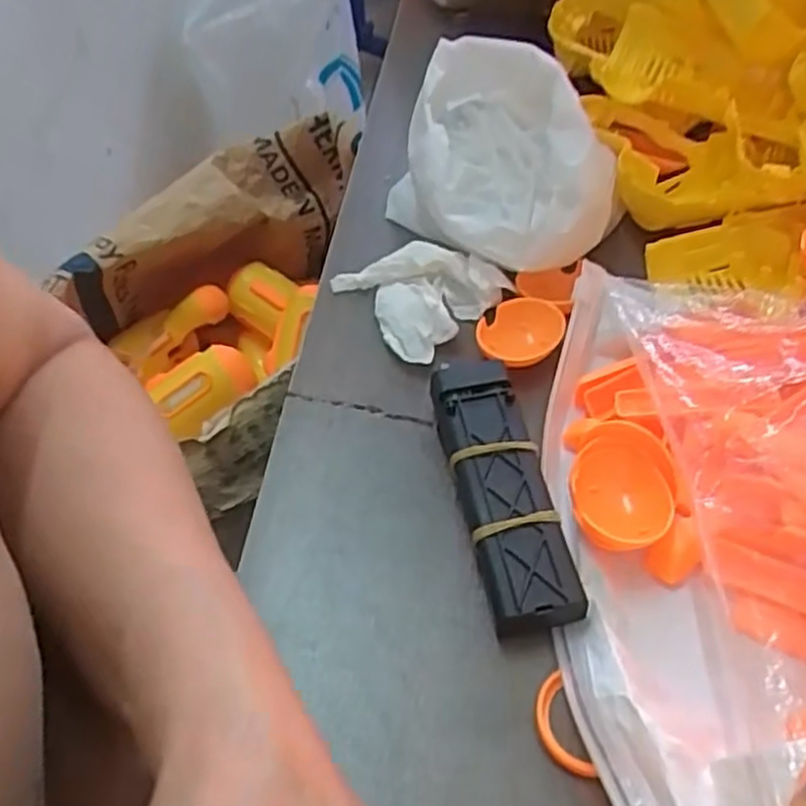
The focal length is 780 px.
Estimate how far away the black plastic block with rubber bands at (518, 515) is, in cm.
29.7
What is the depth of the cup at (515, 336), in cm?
35.7
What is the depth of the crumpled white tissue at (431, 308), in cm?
37.9
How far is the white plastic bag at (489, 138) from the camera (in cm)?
40.1
